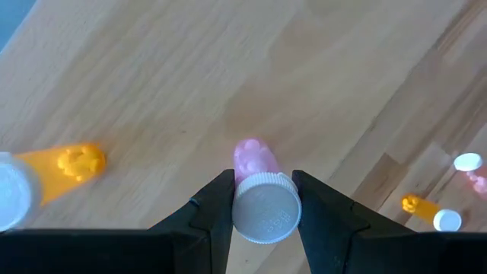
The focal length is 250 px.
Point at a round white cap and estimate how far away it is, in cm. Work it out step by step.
Pixel: (19, 190)
Edges: (20, 160), (20, 223)
Size in pixels = 223 - 160 = 63 px
Real size ~ 2.3 cm
Depth = focal length * real size / size in pixels = 250 * 2.3 / 63 = 9.1 cm
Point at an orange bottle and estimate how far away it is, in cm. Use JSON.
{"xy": [70, 160], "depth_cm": 13.2}
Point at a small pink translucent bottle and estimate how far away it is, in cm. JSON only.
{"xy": [469, 164], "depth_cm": 31.6}
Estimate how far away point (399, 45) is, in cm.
15.2
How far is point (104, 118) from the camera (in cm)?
14.4
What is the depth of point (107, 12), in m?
0.138
